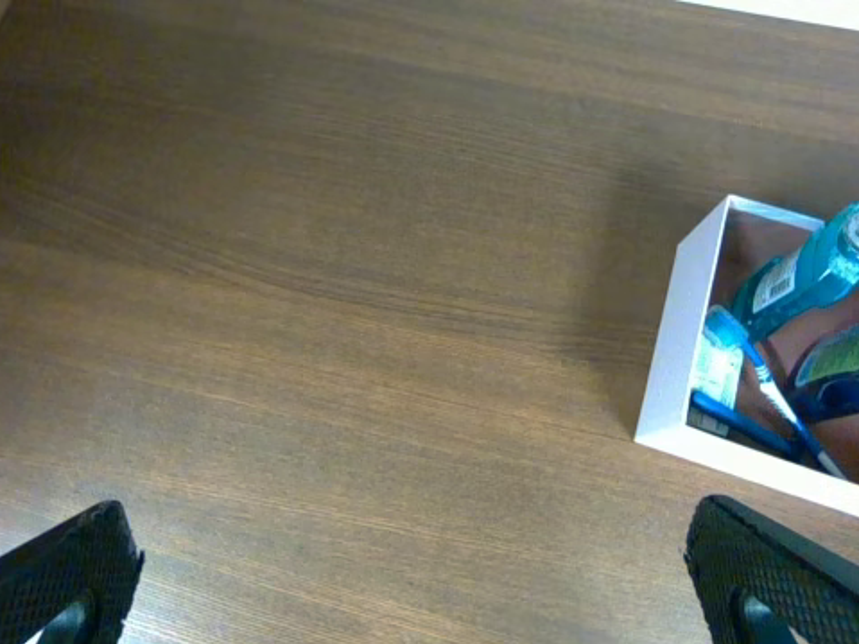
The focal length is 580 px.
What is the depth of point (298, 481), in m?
0.472
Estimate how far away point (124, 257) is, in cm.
53.4
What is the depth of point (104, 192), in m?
0.555
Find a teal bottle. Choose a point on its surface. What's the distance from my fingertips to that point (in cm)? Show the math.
Where the fingertips would meet: at (416, 530), depth ≈ 9.5 cm
Teal bottle: at (806, 278), depth ≈ 40.8 cm
Forward = object depth - fingertip depth = 40.8 - 9.5 = 31.3 cm
Right of the fingertips ≈ 27.2 cm
Down from the fingertips ≈ -6.6 cm
Straight-line distance = √(forward² + right² + down²) = √(31.3² + 27.2² + (-6.6)²) = 42.0 cm
